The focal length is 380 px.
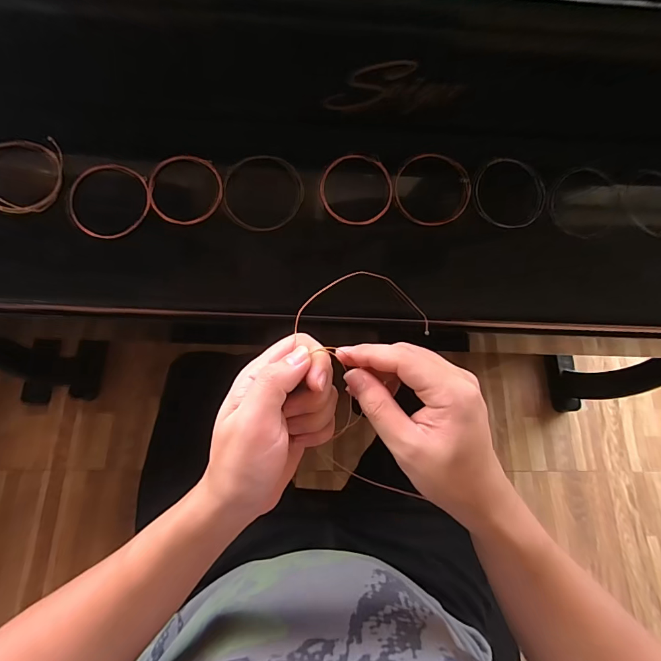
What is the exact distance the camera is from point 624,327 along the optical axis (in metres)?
0.551

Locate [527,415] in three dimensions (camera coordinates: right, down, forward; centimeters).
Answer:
(55.6, 24.1, 108.8)

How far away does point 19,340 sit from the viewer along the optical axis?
1000mm

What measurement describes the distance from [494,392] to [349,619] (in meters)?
0.901

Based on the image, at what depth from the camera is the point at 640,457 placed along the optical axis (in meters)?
1.068

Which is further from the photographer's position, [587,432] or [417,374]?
[587,432]

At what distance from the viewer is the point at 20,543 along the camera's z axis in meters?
0.956

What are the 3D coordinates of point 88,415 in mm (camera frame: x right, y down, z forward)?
(-662, 234, 1048)

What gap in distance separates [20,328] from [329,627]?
3.641ft

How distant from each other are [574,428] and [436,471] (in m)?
1.088

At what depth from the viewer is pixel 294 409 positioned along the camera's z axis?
0.236m

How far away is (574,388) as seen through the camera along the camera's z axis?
1046mm

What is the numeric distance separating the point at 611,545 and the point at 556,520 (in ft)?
0.476

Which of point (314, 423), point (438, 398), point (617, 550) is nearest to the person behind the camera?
point (438, 398)

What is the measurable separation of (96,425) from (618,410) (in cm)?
146.5

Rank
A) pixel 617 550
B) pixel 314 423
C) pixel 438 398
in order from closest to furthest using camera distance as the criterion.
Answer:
1. pixel 438 398
2. pixel 314 423
3. pixel 617 550

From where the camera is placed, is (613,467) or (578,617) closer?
(578,617)

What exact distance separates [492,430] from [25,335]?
50.86 inches

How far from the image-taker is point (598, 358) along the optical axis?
115.8 centimetres

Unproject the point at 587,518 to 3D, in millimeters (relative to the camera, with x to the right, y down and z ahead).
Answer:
(681, 499, 1023)

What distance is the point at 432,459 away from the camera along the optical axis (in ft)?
0.718

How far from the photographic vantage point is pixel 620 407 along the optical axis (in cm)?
110.3

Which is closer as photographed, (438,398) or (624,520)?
(438,398)
